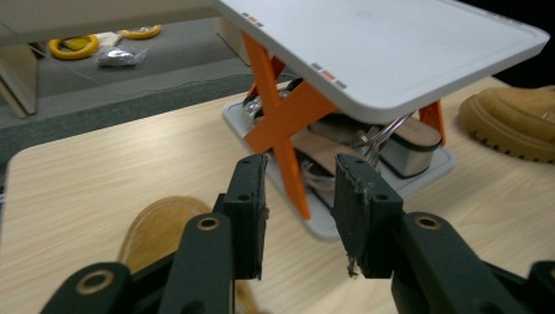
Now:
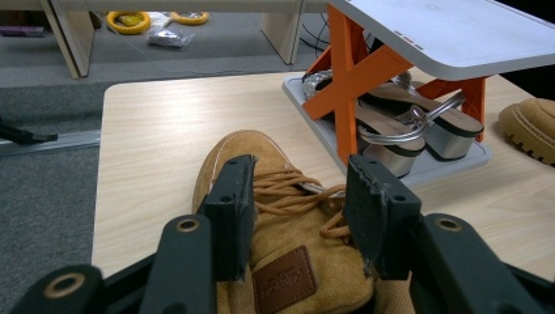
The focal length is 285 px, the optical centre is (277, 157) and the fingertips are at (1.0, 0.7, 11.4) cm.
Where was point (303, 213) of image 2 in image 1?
out of view
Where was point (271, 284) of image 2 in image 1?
out of view
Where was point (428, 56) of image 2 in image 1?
[351, 98]
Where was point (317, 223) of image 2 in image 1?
out of view
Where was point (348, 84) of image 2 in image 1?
[280, 122]
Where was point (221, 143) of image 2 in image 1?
[138, 220]
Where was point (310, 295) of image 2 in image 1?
out of view
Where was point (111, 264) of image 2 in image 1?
out of view
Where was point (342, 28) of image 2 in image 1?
[260, 58]
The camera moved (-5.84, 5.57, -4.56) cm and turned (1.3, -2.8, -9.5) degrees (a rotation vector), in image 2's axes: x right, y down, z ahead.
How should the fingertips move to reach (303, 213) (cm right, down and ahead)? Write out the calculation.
Match in image 1: out of view, so can't triangulate
Depth by eye ≈ 19.6 cm
Right of the camera = (x − centre x) × depth / focal length = (303 − 277) × 19.6 / 285 = 1.8 cm
Down from the camera = (y − centre y) × depth / focal length = (213 − 157) × 19.6 / 285 = 3.9 cm
From the fingertips = (right, down, depth) − fingertips = (1.8, 3.9, 19.6) − (1.0, 0.7, 11.4) = (0.8, 3.2, 8.2) cm
Is that point where the fingertips would close? no
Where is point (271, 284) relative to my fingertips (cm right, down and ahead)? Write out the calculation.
Match in image 1: out of view, so can't triangulate
Depth by eye ≈ 16.5 cm
Right of the camera = (x − centre x) × depth / focal length = (271 − 277) × 16.5 / 285 = -0.3 cm
Down from the camera = (y − centre y) × depth / focal length = (284 − 157) × 16.5 / 285 = 7.4 cm
From the fingertips = (right, down, depth) − fingertips = (-0.3, 7.4, 16.5) − (1.0, 0.7, 11.4) = (-1.3, 6.7, 5.1) cm
Is that point where the fingertips would close? no
